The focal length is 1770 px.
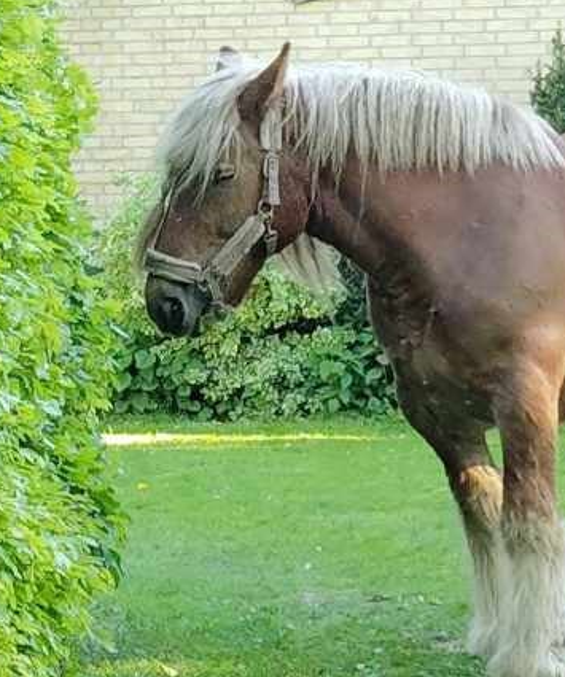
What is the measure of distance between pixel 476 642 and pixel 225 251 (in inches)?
71.6

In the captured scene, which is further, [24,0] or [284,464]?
[284,464]

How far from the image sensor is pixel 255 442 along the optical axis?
13.2 meters

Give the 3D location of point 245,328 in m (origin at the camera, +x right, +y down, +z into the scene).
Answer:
(-0.30, -0.09, 14.51)

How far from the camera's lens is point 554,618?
576 cm

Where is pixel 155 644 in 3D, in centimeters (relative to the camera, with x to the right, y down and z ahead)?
(-48, 116, 677)

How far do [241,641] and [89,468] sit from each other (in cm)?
115

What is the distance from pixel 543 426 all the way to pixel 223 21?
10.4m

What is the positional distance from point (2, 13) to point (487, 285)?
177cm

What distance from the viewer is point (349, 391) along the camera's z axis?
1427 cm

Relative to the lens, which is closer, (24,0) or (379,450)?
(24,0)

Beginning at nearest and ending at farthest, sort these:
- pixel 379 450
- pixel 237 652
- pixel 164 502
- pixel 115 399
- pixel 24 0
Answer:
pixel 24 0
pixel 237 652
pixel 164 502
pixel 379 450
pixel 115 399

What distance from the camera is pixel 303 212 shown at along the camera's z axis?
19.1 feet

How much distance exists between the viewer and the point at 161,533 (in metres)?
9.63

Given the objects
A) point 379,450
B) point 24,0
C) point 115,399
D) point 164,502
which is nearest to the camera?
point 24,0

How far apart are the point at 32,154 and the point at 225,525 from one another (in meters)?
4.91

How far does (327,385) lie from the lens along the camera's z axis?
14382 millimetres

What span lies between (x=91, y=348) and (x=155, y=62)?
982cm

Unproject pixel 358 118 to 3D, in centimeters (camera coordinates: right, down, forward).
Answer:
(25, -73, 583)

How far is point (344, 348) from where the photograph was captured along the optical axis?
14.2 m

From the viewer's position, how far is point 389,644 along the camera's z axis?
6765 mm

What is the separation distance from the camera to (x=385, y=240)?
5855mm

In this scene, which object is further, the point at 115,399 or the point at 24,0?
the point at 115,399
